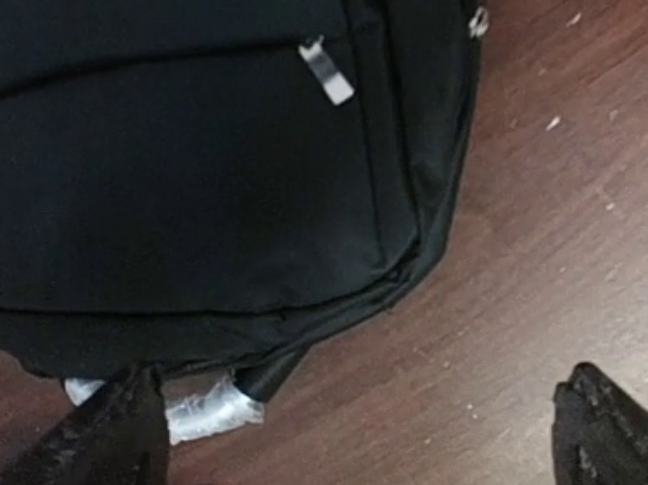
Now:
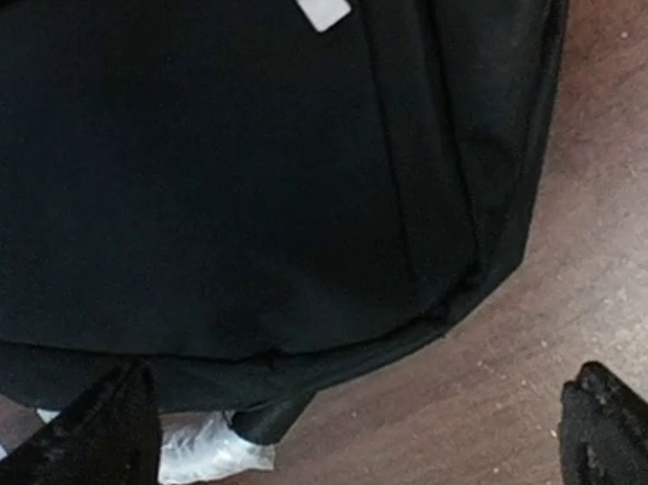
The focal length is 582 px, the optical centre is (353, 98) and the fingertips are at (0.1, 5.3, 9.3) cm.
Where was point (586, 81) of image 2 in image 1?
[488, 153]
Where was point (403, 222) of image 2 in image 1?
[376, 215]
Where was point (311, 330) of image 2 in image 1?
[312, 289]
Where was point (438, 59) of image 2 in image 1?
[400, 124]
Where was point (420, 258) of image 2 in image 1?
[386, 238]
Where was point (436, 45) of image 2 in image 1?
[400, 117]
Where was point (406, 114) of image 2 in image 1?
[381, 153]
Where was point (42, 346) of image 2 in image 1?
[102, 317]
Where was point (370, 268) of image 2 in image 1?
[355, 244]
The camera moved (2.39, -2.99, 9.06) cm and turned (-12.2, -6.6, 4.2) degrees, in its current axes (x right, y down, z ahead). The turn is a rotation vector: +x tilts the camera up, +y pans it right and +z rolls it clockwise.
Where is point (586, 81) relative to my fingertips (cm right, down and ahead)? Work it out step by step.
Same point in image 1: (488, 153)
Lens distortion: significant, but it mostly cancels in the depth
Without the rotation = (488, 153) rotated by (12.2, 6.6, -4.2) degrees = (561, 15)
Shift in y = 15 − 81 = -66 px
Pixels from centre = 15 − 98 = -83 px
Depth = (focal length × move down − pixels from centre × move ahead) ÷ shift = (582 × (-2.99) − (-83) × 9.06) ÷ (-66) = (-1740.18 − (-751.98)) ÷ (-66) = -988.2 ÷ (-66) = 15.0 cm
Right of the camera ≈ 6.4 cm
Down from the camera ≈ -0.5 cm
From the fingertips = (right, down, depth) − fingertips = (6.4, -0.5, 15.0) − (0.1, 5.3, 9.3) = (6.3, -5.8, 5.7) cm
Between the fingers? no
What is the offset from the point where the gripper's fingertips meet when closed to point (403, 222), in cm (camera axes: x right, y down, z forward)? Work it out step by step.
Same point in image 1: (376, 215)
Lens distortion: small
Without the rotation = (376, 215) rotated by (12.2, 6.6, -4.2) degrees = (447, 86)
Shift in y = 86 − 222 = -136 px
Pixels from centre = 86 − 98 = -12 px
Depth = (focal length × move down − pixels from centre × move ahead) ÷ shift = (582 × (-2.99) − (-12) × 9.06) ÷ (-136) = (-1740.18 − (-108.72)) ÷ (-136) = -1631.46 ÷ (-136) = 12.0 cm
Right of the camera = (x − centre x) × depth ÷ focal length = (403 − 353) × 12.0 ÷ 582 = 1.0 cm
Down from the camera = (y − centre y) × depth ÷ focal length = (222 − 98) × 12.0 ÷ 582 = 2.6 cm
From the fingertips = (right, down, depth) − fingertips = (1.0, 2.6, 12.0) − (0.1, 5.3, 9.3) = (0.9, -2.7, 2.7) cm
Between the fingers? no
